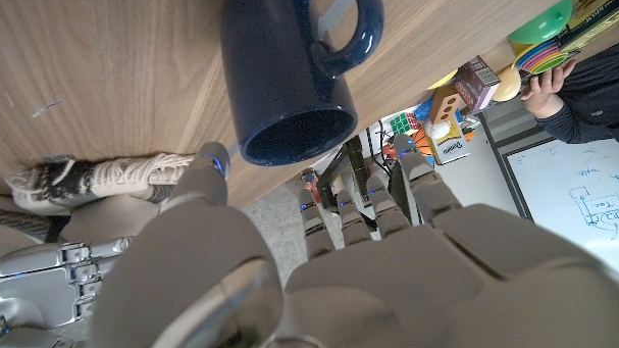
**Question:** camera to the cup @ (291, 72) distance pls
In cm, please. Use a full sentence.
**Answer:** In this image, the depth of the cup @ (291, 72) is roughly 12.5 cm.

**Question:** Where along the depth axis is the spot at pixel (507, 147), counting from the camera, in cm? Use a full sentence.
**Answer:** The estimated depth of the spot at pixel (507, 147) from the camera is 146.4 cm.

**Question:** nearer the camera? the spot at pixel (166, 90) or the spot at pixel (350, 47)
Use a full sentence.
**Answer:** In the depth comparison of the spot at pixel (166, 90) and the spot at pixel (350, 47), the closer one is the spot at pixel (350, 47).

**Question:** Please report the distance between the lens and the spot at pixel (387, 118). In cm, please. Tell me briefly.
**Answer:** The depth of the spot at pixel (387, 118) is 69.8 cm.

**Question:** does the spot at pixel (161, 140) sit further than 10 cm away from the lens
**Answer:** Yes.

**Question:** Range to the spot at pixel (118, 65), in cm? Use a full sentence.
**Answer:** Seen from the camera, the spot at pixel (118, 65) lies at a depth of 18.6 cm.

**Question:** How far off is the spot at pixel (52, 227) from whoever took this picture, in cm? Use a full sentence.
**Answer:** The spot at pixel (52, 227) is at a depth of 33.5 cm.

